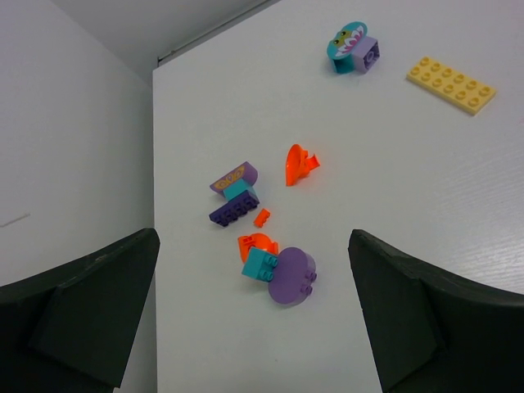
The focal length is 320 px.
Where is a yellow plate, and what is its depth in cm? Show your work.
Location: (450, 83)
Endpoints: (414, 67), (486, 103)
Apparent size = √((486 − 414)² + (103 − 67)²) = 80 px
Physical size ≈ 9.6 cm
Distance from the camera = focal length × physical size / apparent size = 320 × 9.6 / 80 = 38.4 cm
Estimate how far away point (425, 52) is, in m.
0.405
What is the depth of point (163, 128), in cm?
58.1
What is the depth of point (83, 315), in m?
0.091
